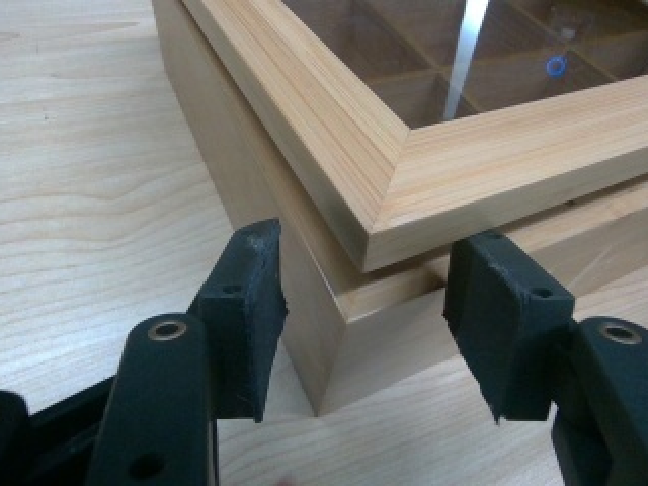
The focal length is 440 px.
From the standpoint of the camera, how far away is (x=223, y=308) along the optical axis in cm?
7.2

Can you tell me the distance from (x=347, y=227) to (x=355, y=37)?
0.16m

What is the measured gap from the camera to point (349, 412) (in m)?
0.16

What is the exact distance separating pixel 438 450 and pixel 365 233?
0.11 m

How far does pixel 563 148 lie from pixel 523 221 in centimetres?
2.0

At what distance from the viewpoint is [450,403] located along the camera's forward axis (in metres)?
0.16

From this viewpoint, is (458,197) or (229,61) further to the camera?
(229,61)

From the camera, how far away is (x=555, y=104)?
0.11 m

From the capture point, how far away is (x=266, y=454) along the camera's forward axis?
14.5cm

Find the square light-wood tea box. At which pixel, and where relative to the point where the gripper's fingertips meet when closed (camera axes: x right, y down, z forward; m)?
[373,304], offset (0.000, 0.006, -0.020)

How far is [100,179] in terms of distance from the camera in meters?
0.21

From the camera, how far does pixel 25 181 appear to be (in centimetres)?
20.6

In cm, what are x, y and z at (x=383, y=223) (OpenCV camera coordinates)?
(1.1, -0.3, 7.8)

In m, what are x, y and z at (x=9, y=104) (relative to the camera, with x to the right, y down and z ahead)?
(-0.172, -0.076, 0.238)

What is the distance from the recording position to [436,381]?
0.17m

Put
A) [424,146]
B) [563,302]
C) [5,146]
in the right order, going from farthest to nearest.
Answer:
[5,146] → [424,146] → [563,302]

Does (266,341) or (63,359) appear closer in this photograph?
(266,341)

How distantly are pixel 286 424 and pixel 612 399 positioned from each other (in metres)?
0.12
